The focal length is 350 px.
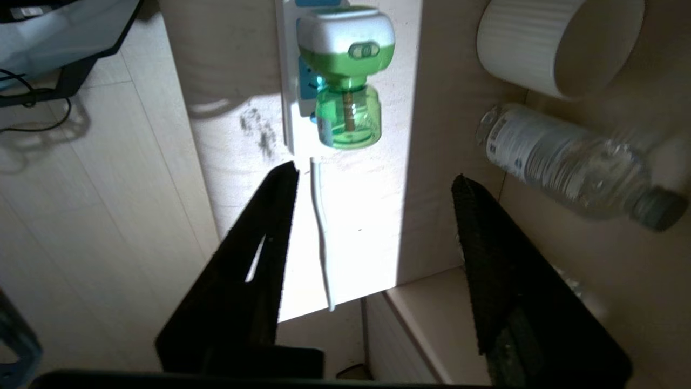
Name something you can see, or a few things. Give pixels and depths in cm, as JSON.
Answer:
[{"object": "power strip", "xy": [286, 81], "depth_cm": 28.5}]

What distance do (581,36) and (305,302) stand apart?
39.9 centimetres

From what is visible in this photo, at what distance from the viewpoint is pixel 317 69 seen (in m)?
0.215

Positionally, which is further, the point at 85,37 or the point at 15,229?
the point at 15,229

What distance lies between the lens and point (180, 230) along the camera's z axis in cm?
126.7

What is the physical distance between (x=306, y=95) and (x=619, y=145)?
268 millimetres

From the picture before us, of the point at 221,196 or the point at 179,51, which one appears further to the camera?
the point at 221,196

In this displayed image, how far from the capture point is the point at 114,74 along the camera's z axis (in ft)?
3.171

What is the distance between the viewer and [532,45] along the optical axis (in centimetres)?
28.5

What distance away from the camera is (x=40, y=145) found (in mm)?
985

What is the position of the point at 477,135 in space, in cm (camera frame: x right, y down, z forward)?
(15.5, -7.0, 41.3)

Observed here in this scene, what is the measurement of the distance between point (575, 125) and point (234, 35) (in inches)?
12.56

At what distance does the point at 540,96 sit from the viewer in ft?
1.260

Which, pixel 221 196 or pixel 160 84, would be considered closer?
pixel 221 196

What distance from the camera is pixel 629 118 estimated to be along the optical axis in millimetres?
301

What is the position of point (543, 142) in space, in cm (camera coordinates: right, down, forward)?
(18.8, -5.1, 33.2)

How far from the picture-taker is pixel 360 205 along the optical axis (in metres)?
0.403

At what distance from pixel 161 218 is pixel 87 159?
0.945 feet
